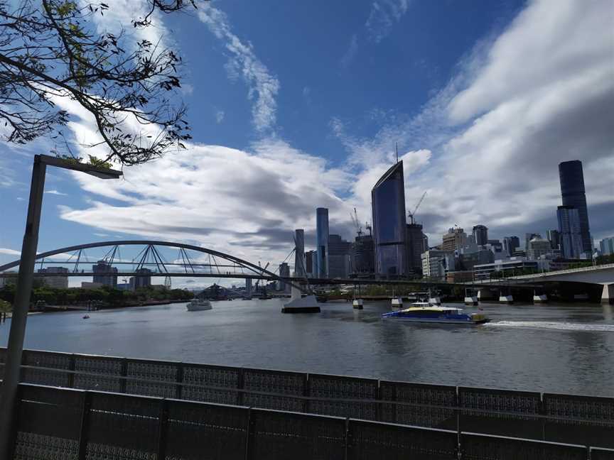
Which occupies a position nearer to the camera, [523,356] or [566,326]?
[523,356]

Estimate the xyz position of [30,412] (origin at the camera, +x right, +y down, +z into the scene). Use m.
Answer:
(-4.16, 2.75, 6.16)

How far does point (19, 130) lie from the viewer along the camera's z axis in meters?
7.69

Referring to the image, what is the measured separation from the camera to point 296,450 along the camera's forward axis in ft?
17.5

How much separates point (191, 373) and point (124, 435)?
15.8 ft

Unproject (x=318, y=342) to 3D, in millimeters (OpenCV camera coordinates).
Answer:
(1170, 11962, 43375)

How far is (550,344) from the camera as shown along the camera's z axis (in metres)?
37.3

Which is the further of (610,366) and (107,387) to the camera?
(610,366)

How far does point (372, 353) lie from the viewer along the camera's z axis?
116 feet

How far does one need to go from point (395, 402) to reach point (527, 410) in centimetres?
261

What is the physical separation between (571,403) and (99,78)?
1028 centimetres

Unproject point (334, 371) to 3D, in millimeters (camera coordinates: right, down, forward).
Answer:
(1793, 9291, 26766)

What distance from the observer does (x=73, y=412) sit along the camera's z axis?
609cm

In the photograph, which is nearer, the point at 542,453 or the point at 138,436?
the point at 542,453

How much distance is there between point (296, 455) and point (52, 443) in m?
3.76

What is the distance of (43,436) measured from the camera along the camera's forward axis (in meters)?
6.07

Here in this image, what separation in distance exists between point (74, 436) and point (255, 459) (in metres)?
2.79

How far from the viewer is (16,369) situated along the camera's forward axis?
19.1ft

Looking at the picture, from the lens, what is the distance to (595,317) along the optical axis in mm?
62031

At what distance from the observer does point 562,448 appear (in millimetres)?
4430

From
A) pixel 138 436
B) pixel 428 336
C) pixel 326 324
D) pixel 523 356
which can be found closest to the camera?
pixel 138 436

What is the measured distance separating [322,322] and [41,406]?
6876cm

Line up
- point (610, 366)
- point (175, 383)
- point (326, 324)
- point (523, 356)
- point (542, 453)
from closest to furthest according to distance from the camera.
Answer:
point (542, 453)
point (175, 383)
point (610, 366)
point (523, 356)
point (326, 324)
